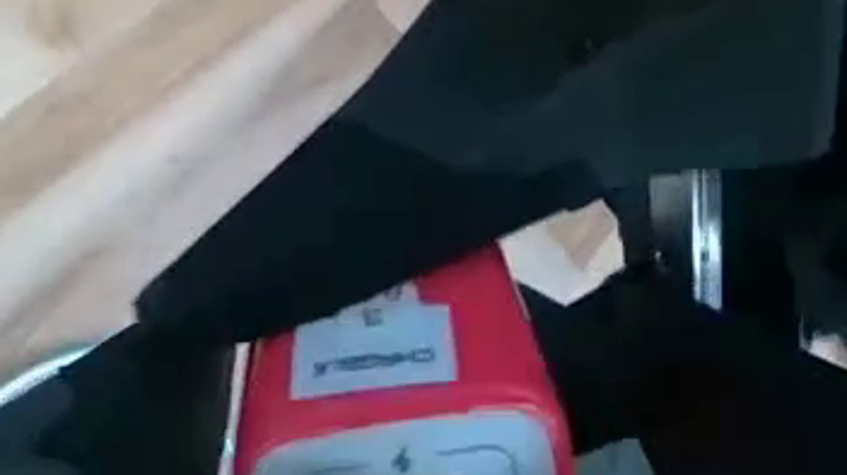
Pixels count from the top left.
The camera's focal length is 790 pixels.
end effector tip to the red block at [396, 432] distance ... 40 millimetres.
